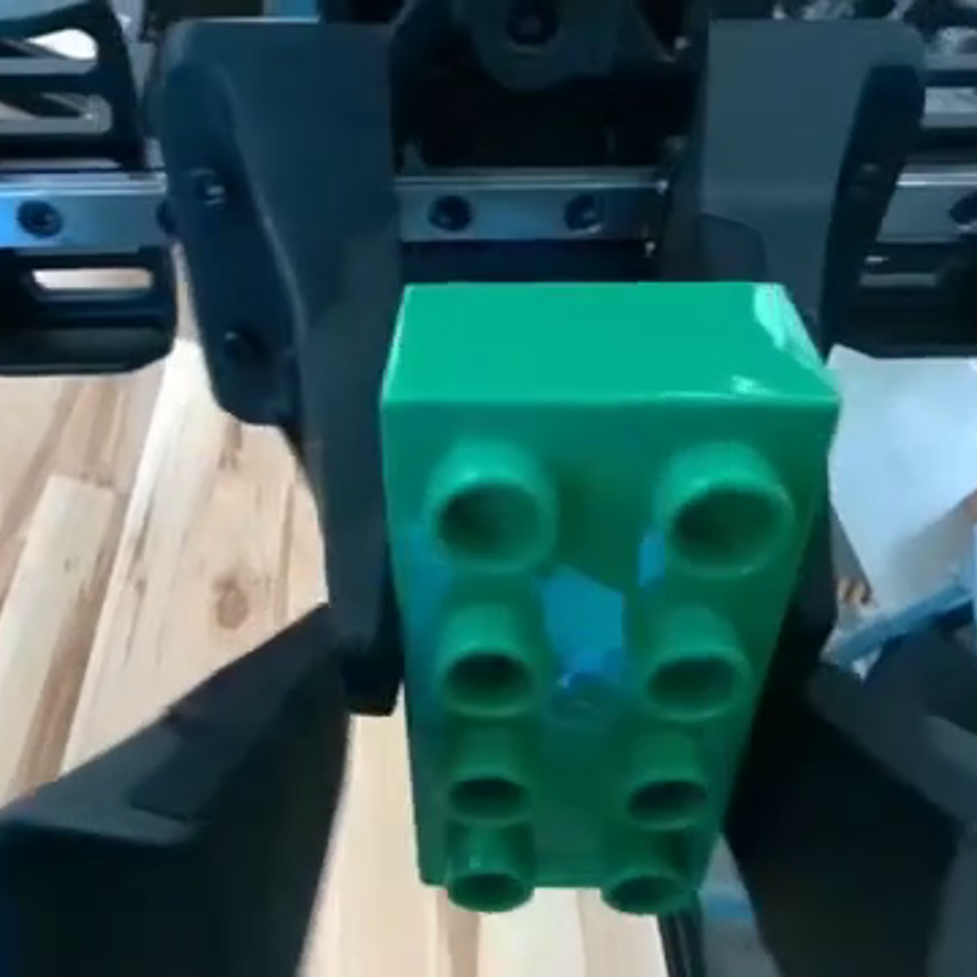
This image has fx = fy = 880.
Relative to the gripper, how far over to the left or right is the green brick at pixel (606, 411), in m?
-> 0.001 meters right
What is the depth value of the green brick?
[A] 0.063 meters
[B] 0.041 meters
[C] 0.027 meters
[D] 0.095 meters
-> A
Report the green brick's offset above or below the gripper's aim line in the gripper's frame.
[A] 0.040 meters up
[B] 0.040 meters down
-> A
